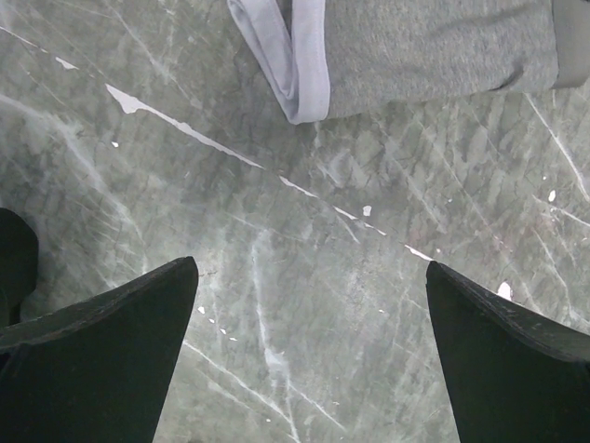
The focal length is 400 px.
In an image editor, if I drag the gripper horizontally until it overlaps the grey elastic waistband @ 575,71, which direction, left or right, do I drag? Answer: Right
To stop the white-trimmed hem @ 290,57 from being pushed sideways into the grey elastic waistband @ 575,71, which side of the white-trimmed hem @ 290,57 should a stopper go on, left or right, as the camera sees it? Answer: Right
